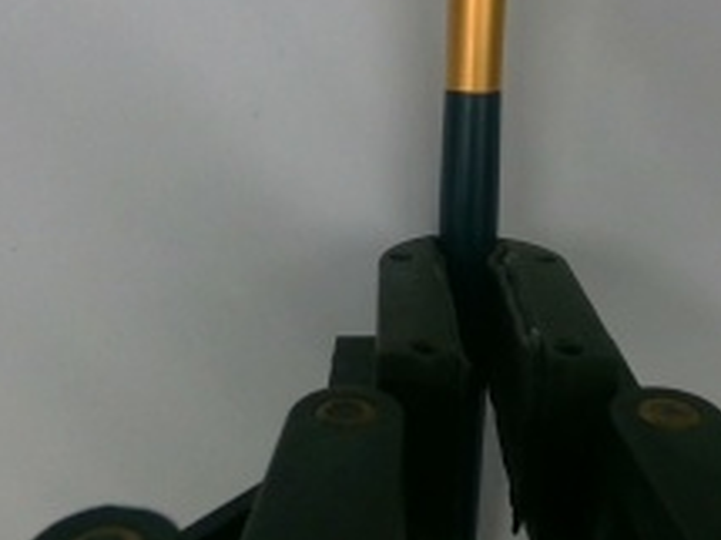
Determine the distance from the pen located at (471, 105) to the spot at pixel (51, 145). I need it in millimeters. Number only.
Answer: 67
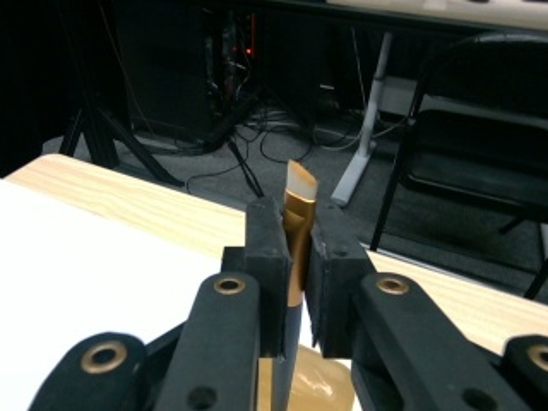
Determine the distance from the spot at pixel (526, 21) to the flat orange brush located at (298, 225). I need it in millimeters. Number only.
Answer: 1118
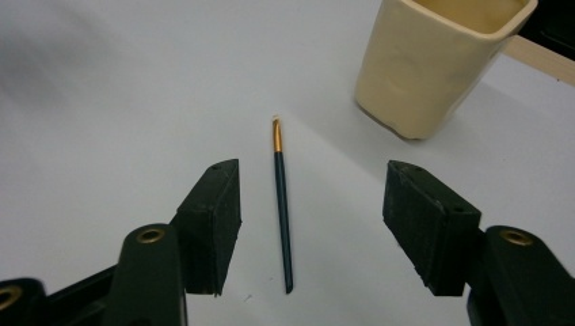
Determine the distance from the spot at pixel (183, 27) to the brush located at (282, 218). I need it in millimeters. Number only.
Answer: 258
